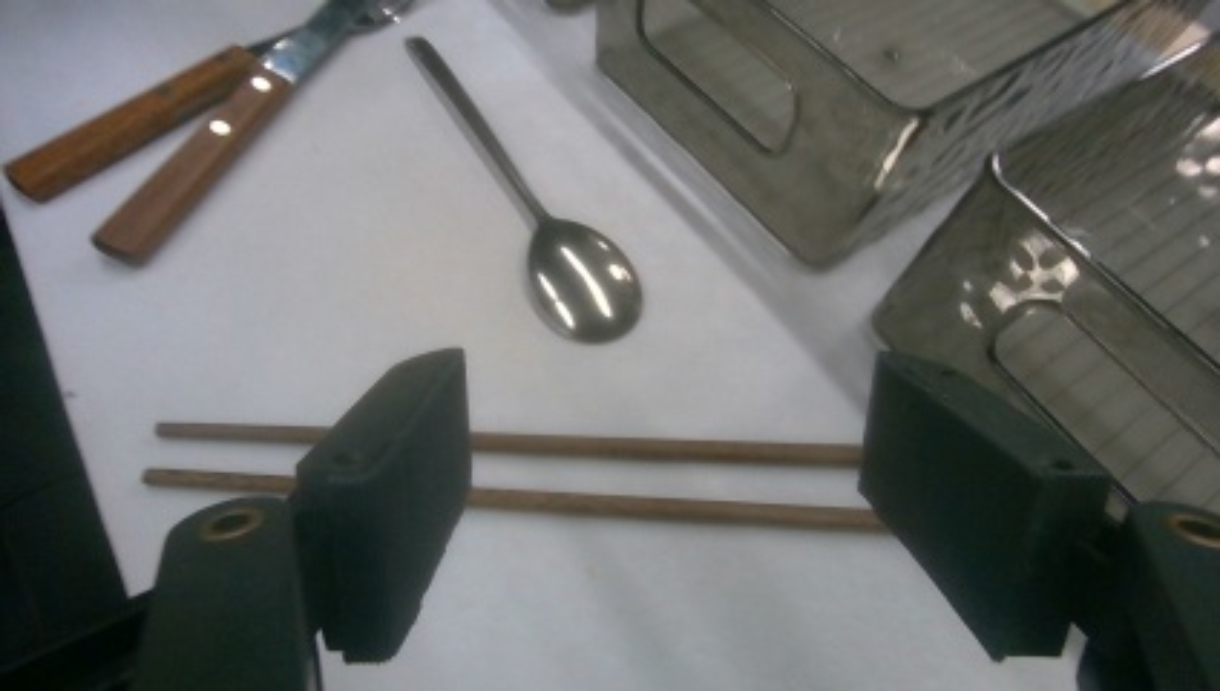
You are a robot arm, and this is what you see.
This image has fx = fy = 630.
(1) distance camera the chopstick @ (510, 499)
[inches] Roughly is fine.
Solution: 7 inches.
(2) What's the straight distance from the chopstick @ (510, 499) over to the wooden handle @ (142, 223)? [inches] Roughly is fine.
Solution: 6 inches.
